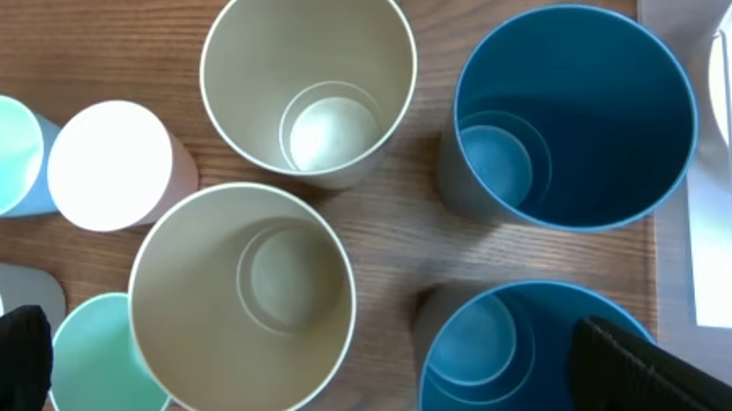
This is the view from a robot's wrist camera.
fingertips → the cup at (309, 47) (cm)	23
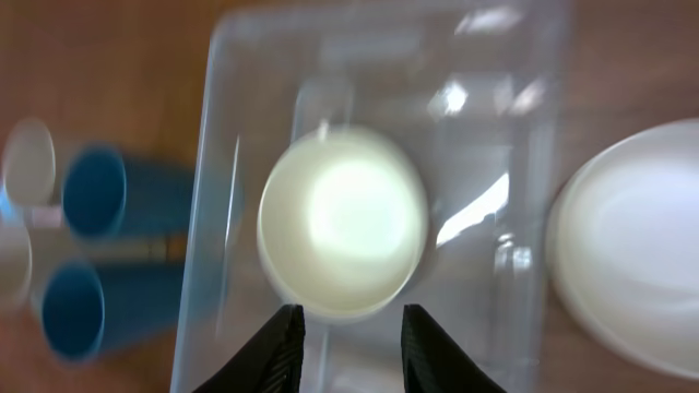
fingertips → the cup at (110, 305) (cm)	31
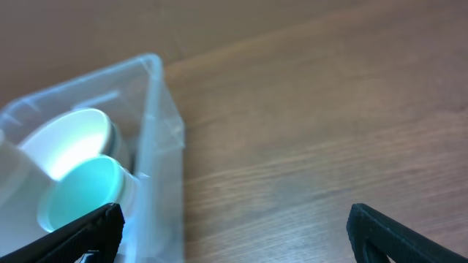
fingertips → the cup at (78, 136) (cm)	41
